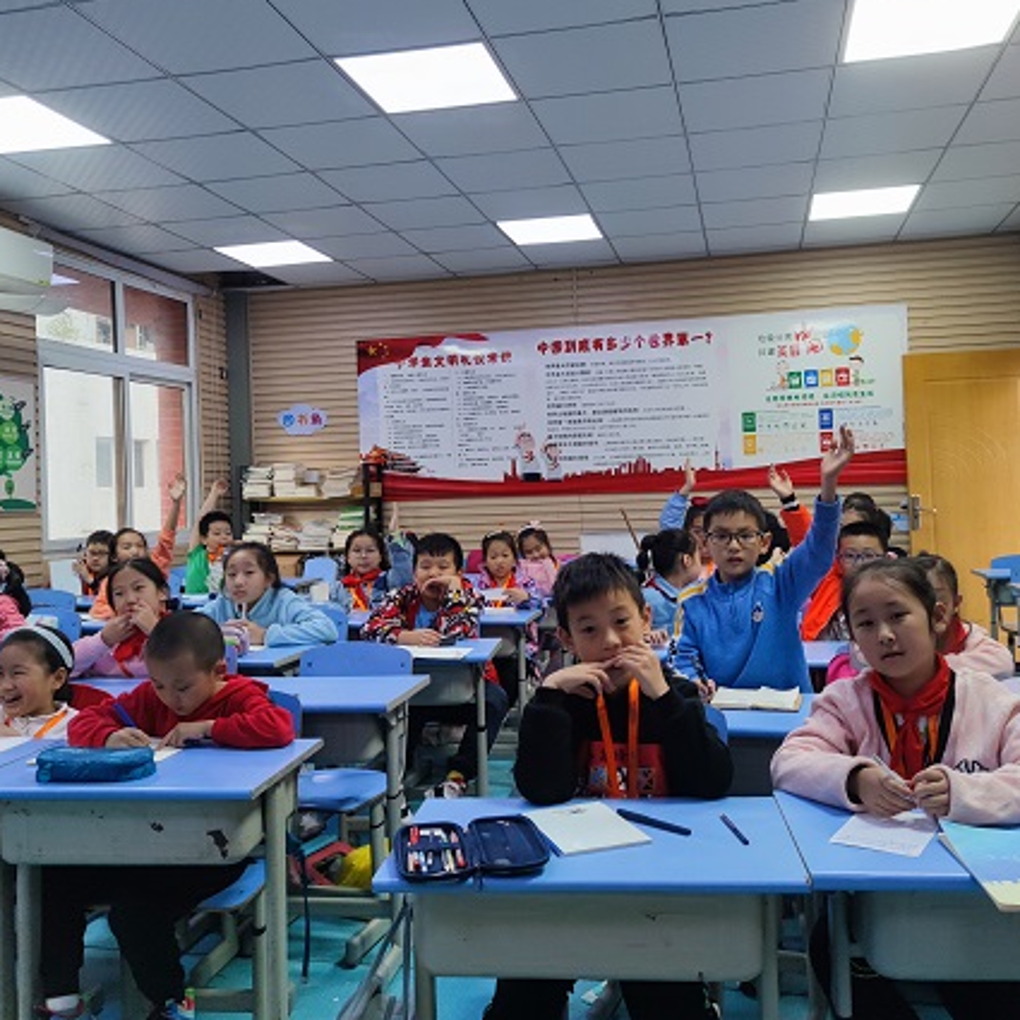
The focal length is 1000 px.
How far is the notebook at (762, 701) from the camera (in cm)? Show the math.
Edge pixels: (712, 698), (802, 700)
Physical size ≈ 22.2 cm
Apparent size = sqrt((802 - 712)^2 + (700 - 698)^2) = 90 px
Depth = focal length * physical size / apparent size = 1000 * 22.2 / 90 = 246.7 cm
